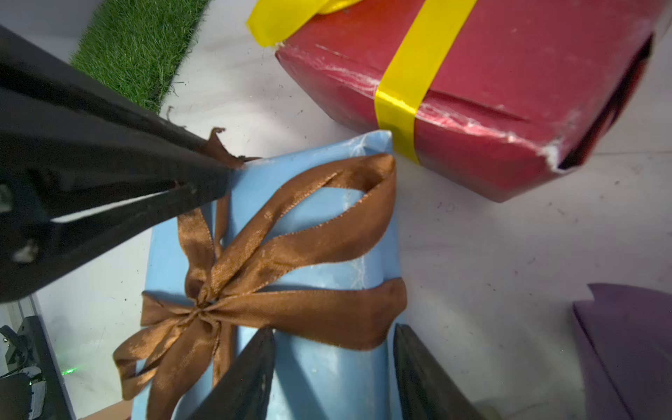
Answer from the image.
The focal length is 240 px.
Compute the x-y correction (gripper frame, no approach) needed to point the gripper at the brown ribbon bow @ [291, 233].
left 1.7 centimetres, then up 3.7 centimetres

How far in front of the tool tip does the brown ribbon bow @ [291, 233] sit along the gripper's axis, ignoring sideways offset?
about 1.6 centimetres

